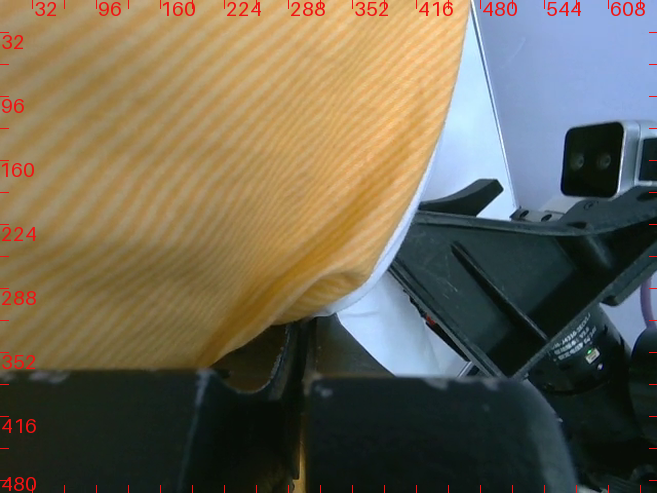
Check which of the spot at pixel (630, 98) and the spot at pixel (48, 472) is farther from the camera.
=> the spot at pixel (630, 98)
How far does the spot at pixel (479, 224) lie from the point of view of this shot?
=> approx. 15.7cm
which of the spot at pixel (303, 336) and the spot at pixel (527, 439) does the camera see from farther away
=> the spot at pixel (303, 336)
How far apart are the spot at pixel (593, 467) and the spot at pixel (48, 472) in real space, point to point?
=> approx. 30.6cm
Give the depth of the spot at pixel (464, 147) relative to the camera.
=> approx. 41.9cm
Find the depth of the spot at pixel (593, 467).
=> approx. 24.3cm
